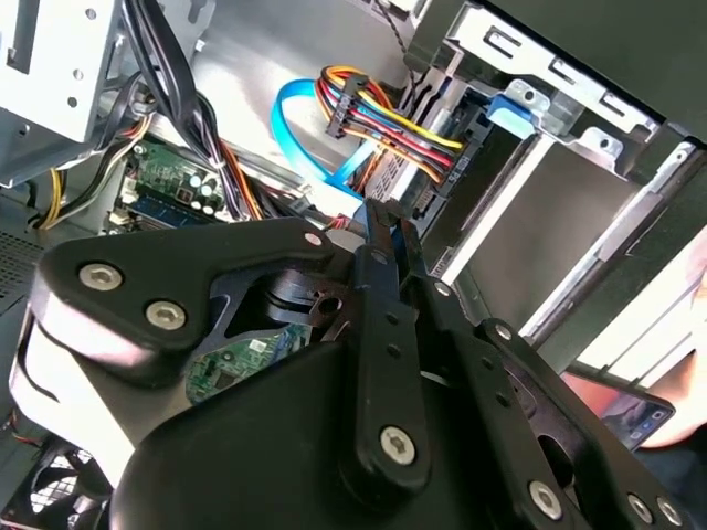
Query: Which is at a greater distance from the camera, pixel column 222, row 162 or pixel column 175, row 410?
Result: pixel column 222, row 162
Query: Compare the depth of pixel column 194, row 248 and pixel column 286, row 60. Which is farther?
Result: pixel column 286, row 60
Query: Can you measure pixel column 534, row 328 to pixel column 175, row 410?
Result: ~16.6 centimeters
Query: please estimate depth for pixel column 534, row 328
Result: ~19.3 centimeters
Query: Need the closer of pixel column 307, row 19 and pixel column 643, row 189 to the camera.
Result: pixel column 643, row 189
